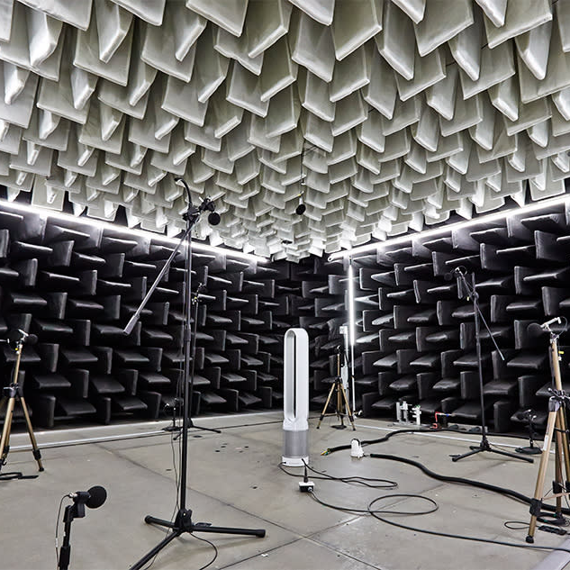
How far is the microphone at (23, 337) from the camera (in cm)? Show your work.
Edge pixels: (9, 336), (38, 340)
True size parallel to the image plane ≈ 21.6 cm
Size in pixels = sqrt((38 - 9)^2 + (340 - 336)^2) = 29 px
Focal length ≈ 420 px
Depth = focal length * true size / size in pixels = 420 * 21.6 / 29 = 312.8 cm
